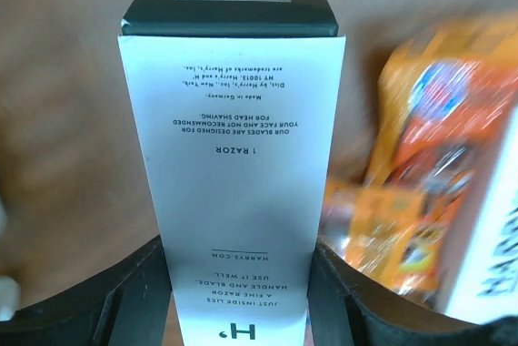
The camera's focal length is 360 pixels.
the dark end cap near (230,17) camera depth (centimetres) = 8
